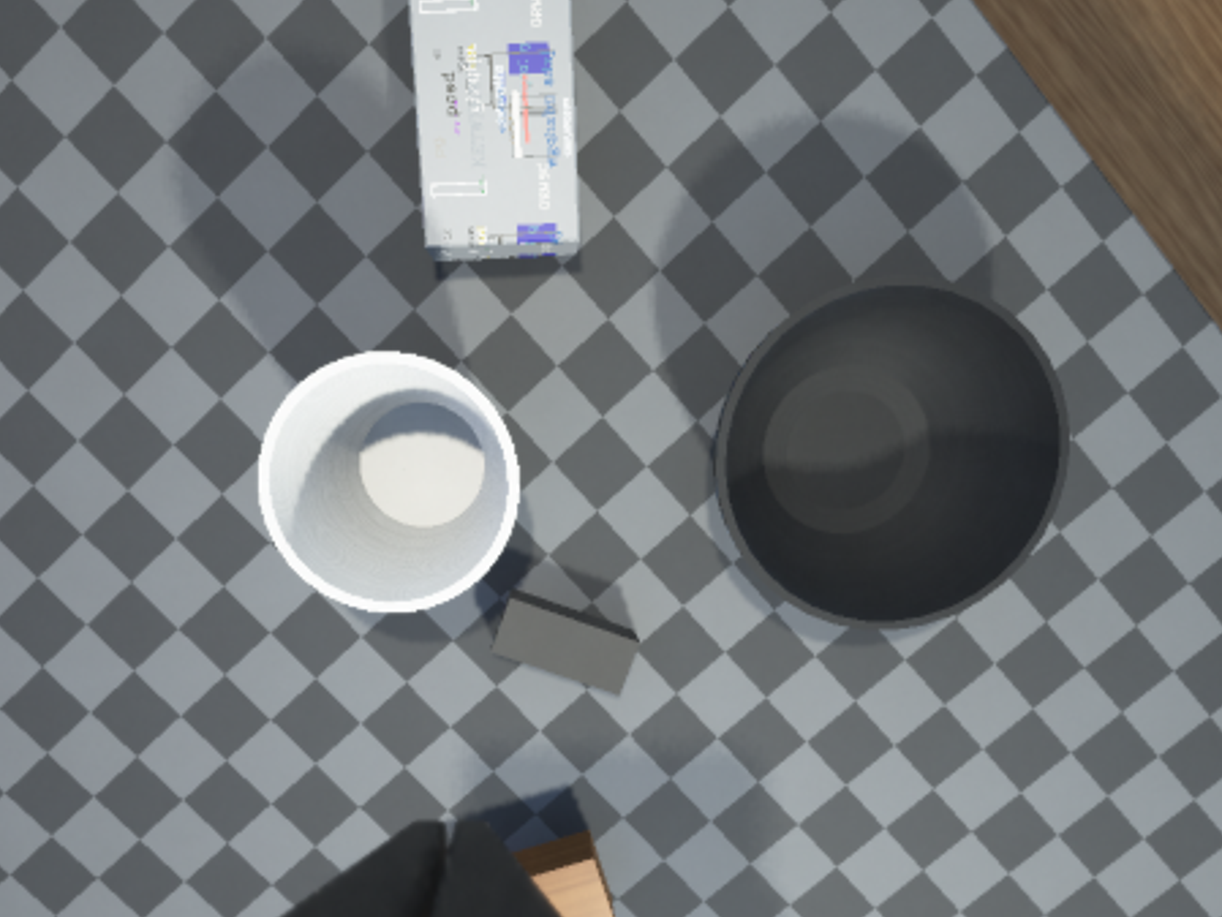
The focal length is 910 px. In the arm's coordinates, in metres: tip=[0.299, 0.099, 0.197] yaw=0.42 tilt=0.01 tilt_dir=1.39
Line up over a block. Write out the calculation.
Block: at (564, 640)
Where the gripper would land: (507, 540)
Offset right in the image: about 0.021 m
Offset up in the image: about -0.034 m
Image right, in the arm's axes = (cos(yaw), sin(yaw)) = (cos(0.42), sin(0.42)) = (0.913, 0.408)
Image up, in the arm's axes = (-sin(yaw), cos(yaw)) = (-0.408, 0.913)
Move = offset right * image right + offset up * image up = 0.021 * (0.913, 0.408) + (-0.034) * (-0.408, 0.913) = (0.033, -0.022) m
Target = tip + move = (0.299, 0.099) + (0.033, -0.022) = (0.332, 0.077) m
Distance to move = sqrt(0.033^2 + (-0.022)^2) = 0.040 m
Lined up already (within 0.02 m)? 0.040 >= 0.02, so no
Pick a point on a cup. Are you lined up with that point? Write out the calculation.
Cup: at (387, 482)
Where the gripper would land: (507, 540)
Offset right in the image: about -0.044 m
Offset up in the image: about 0.022 m
Image right, in the arm's axes = (cos(yaw), sin(yaw)) = (cos(0.42), sin(0.42)) = (0.913, 0.408)
Image up, in the arm's axes = (-sin(yaw), cos(yaw)) = (-0.408, 0.913)
Move = offset right * image right + offset up * image up = -0.044 * (0.913, 0.408) + 0.022 * (-0.408, 0.913) = (-0.049, 0.002) m
Target = tip + move = (0.299, 0.099) + (-0.049, 0.002) = (0.250, 0.101) m
Distance to move = sqrt((-0.049)^2 + 0.002^2) = 0.049 m
Lined up (within 0.02 m)? 0.049 >= 0.02, so no
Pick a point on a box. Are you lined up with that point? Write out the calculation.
Box: at (493, 82)
Where the gripper would land: (507, 540)
Offset right in the image: about -0.003 m
Offset up in the image: about 0.150 m
Image right, in the arm's axes = (cos(yaw), sin(yaw)) = (cos(0.42), sin(0.42)) = (0.913, 0.408)
Image up, in the arm's axes = (-sin(yaw), cos(yaw)) = (-0.408, 0.913)
Move = offset right * image right + offset up * image up = -0.003 * (0.913, 0.408) + 0.150 * (-0.408, 0.913) = (-0.064, 0.136) m
Target = tip + move = (0.299, 0.099) + (-0.064, 0.136) = (0.235, 0.235) m
Distance to move = sqrt((-0.064)^2 + 0.136^2) = 0.150 m
Lined up (within 0.02 m)? 0.150 >= 0.02, so no
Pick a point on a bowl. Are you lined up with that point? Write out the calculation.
Bowl: at (891, 453)
Where the gripper would land: (507, 540)
Offset right in the image: about 0.140 m
Offset up in the image: about 0.033 m
Image right, in the arm's axes = (cos(yaw), sin(yaw)) = (cos(0.42), sin(0.42)) = (0.913, 0.408)
Image up, in the arm's axes = (-sin(yaw), cos(yaw)) = (-0.408, 0.913)
Move = offset right * image right + offset up * image up = 0.140 * (0.913, 0.408) + 0.033 * (-0.408, 0.913) = (0.114, 0.087) m
Target = tip + move = (0.299, 0.099) + (0.114, 0.087) = (0.413, 0.186) m
Distance to move = sqrt(0.114^2 + 0.087^2) = 0.143 m
Lined up (within 0.02 m)? 0.143 >= 0.02, so no
